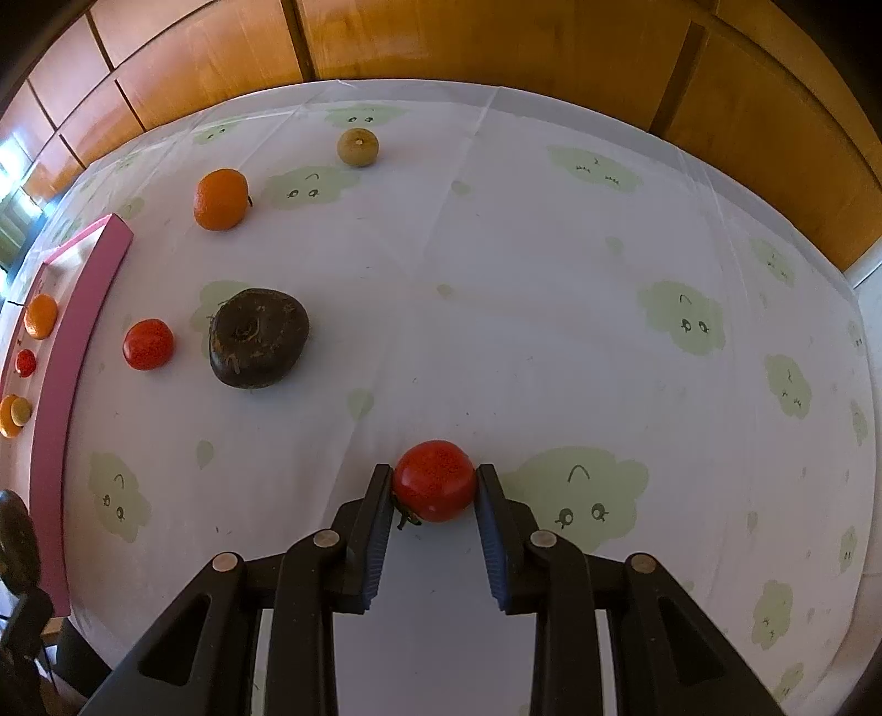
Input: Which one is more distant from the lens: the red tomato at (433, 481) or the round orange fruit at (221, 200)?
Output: The round orange fruit
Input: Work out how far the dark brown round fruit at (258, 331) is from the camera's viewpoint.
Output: 11.9 cm
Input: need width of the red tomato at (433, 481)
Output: 2.6 cm
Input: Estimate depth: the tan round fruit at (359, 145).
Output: 16.0 cm
